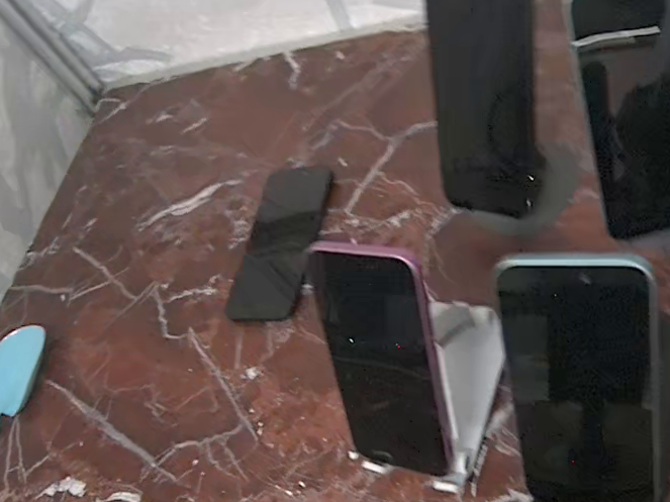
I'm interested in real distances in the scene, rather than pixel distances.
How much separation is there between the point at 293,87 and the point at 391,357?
42.2cm

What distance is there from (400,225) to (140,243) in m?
0.29

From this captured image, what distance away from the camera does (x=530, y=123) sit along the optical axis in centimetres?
43.5

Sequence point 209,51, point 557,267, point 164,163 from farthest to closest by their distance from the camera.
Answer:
point 209,51 > point 164,163 > point 557,267

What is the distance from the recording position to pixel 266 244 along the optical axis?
2.031ft

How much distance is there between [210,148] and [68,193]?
0.20 m

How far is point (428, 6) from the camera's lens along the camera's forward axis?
442 millimetres

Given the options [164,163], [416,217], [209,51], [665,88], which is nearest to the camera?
[665,88]

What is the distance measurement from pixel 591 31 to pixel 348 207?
0.27m

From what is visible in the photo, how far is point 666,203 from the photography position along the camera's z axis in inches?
16.16

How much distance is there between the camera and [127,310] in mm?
670

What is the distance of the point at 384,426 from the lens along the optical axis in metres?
0.41

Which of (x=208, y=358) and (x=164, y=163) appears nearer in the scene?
(x=208, y=358)

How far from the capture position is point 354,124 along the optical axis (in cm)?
66.2

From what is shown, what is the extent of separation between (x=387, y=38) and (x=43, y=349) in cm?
44.6

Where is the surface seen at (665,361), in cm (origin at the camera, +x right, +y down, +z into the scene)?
(19.8, 6.2, 39.1)

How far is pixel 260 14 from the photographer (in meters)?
0.81

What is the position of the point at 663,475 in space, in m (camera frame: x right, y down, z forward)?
(0.169, 0.108, 0.329)

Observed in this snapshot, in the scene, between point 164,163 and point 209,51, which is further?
point 209,51

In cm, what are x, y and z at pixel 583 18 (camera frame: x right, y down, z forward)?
(13.4, -11.4, 37.9)

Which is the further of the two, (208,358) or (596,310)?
(208,358)

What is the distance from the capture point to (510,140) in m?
0.45

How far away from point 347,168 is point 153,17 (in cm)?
36.8
